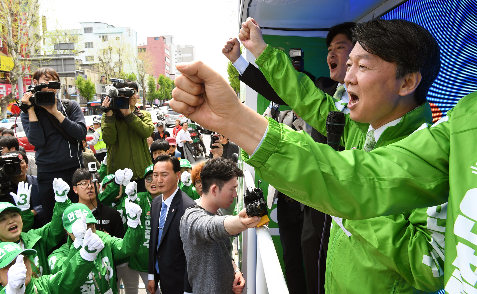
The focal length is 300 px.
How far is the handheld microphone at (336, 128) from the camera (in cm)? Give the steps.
Edge pixels: (340, 111), (332, 147)
Actual size across the view ≈ 14.6 cm
Size in pixels = √((340 - 332)² + (147 - 111)²) = 37 px
Distance = focal length · actual size / size in pixels = 300 · 14.6 / 37 = 118.4 cm
